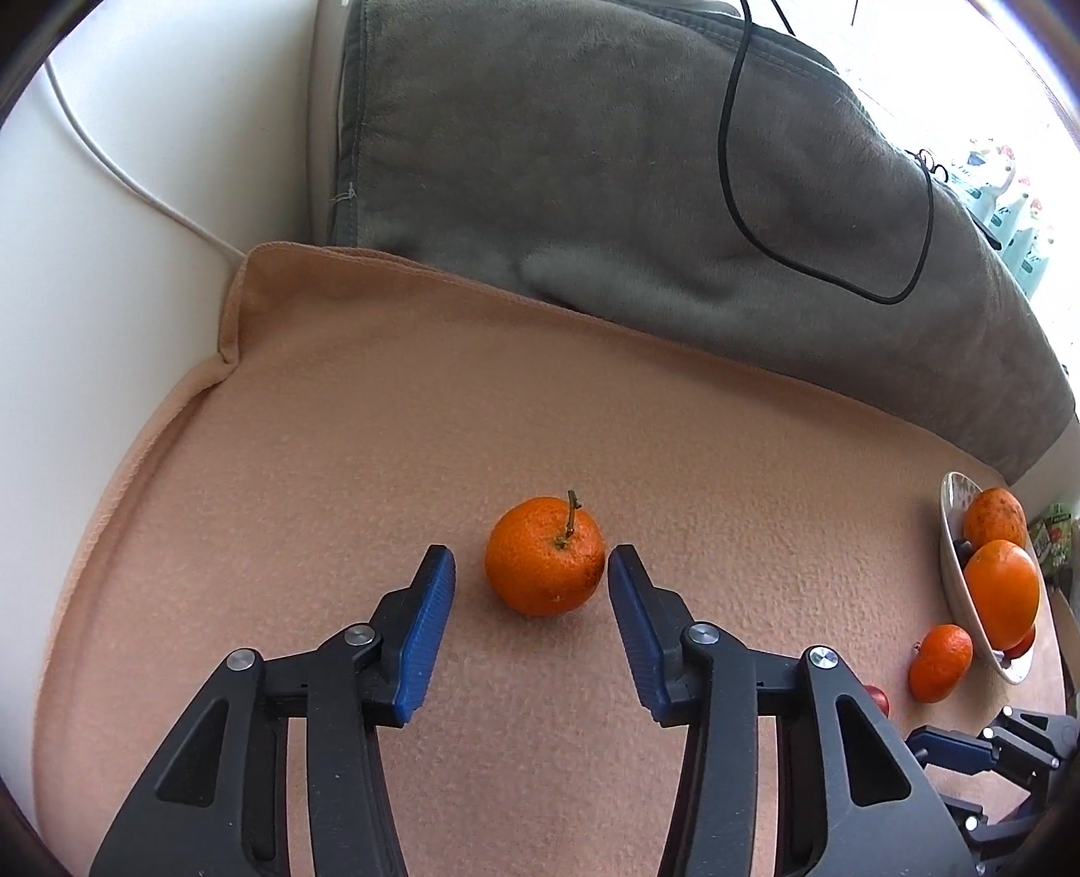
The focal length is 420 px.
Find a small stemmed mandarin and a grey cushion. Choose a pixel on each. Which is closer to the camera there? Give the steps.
Small stemmed mandarin: at (543, 566), depth ≈ 11.1 cm
Grey cushion: at (640, 176), depth ≈ 16.5 cm
Depths: 11.1 < 16.5
Closer: small stemmed mandarin
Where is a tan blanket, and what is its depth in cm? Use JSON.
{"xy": [337, 419], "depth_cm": 15.6}
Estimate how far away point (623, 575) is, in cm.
10.1
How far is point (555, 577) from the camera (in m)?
0.111
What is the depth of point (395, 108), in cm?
14.9
